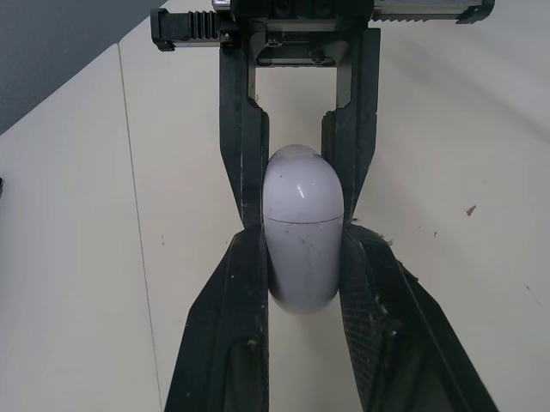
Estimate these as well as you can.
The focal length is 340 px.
How far from the camera would you say the spot at (248,244) is?
Answer: 7.6 centimeters.
Depth check: is the spot at (153,348) in front of the spot at (257,251) from the camera's point of view? Yes or no?
Answer: No.
The spot at (322,190) and the spot at (368,61): which of them is farther from the lens?
Answer: The spot at (368,61).
the depth at the spot at (274,268)?
Answer: 8.4 centimeters.
How far is the spot at (257,251) to the spot at (248,244)?
Answer: 0.4 centimeters.
Are the camera and the spot at (369,311) separated by more than 4 centimeters? Yes or no?
Answer: Yes.
